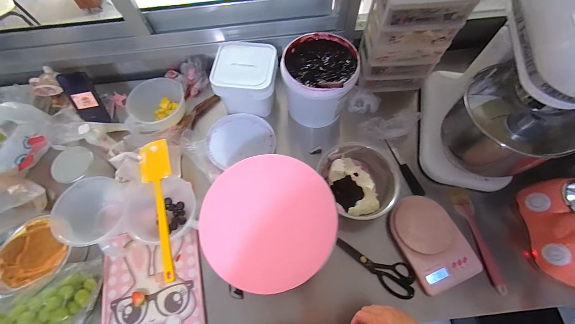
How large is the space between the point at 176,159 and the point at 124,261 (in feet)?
0.924

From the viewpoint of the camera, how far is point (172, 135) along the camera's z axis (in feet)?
2.373

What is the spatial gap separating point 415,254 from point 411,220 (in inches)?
3.11

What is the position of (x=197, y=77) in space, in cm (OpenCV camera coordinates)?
(-28.9, -27.1, 82.7)

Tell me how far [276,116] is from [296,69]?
25.3cm

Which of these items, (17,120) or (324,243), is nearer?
(324,243)

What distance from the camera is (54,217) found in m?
0.571

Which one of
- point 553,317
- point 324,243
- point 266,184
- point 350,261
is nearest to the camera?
point 324,243

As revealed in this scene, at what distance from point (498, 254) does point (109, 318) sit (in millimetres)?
1398

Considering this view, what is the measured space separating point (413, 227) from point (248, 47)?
0.649 m

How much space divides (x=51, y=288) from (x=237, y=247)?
0.386 m

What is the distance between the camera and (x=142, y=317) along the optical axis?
575 millimetres

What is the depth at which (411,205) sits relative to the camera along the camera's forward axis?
0.635 m

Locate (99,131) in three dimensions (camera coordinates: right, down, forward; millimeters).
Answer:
(-496, -79, 683)

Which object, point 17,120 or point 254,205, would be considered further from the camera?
point 17,120

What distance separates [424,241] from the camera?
0.611 meters

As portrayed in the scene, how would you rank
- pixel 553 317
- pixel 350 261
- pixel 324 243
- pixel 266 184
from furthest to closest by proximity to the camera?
pixel 553 317
pixel 350 261
pixel 266 184
pixel 324 243

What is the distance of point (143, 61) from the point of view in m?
0.856

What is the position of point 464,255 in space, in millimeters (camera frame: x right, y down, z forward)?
(411, 216, 600)

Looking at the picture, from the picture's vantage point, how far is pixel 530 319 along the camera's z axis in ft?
3.267

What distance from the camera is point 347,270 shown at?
0.734 m

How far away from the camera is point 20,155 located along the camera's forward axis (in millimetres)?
664

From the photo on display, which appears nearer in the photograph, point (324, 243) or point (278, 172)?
point (324, 243)
